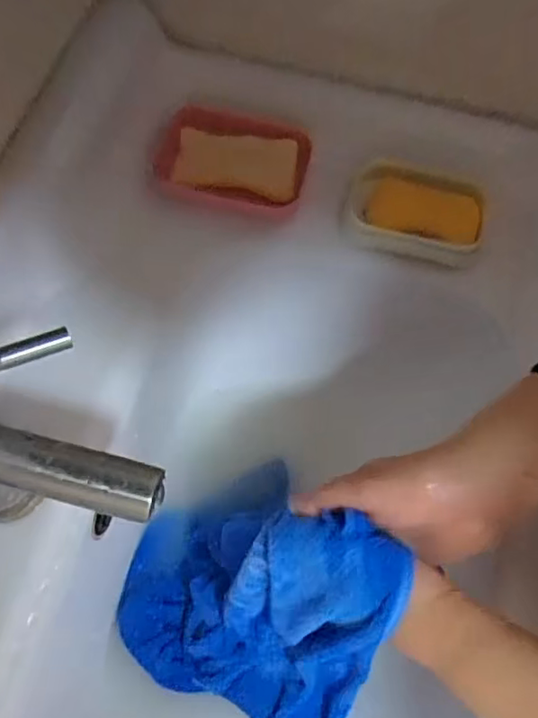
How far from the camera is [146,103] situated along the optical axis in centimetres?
51.0

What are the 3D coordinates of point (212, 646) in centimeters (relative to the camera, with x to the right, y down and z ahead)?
(-4.2, 21.3, 42.6)

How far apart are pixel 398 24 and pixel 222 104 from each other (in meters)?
0.166

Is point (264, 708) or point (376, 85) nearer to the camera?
point (264, 708)

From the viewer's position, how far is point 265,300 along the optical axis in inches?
20.35

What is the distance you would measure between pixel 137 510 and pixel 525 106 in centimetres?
47.1

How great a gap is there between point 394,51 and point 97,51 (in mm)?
256

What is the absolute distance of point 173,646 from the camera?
450 millimetres

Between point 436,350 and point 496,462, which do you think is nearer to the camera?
point 496,462

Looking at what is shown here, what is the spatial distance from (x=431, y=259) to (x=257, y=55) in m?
0.255

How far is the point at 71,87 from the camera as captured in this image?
46.7 centimetres

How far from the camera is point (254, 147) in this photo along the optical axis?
52.2 cm

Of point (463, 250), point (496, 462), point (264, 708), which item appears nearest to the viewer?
point (496, 462)

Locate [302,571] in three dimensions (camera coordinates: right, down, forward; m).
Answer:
(0.021, 0.131, 0.353)

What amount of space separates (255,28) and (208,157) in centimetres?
12.8

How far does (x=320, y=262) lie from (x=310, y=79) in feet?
0.599

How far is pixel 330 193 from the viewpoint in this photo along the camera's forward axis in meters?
0.558

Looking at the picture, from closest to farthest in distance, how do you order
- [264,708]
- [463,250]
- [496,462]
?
[496,462] → [264,708] → [463,250]

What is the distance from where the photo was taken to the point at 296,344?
1.766ft

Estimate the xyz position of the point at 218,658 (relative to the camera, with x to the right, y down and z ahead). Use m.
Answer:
(-0.037, 0.220, 0.424)

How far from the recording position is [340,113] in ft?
1.757

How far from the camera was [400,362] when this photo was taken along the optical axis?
54.0cm
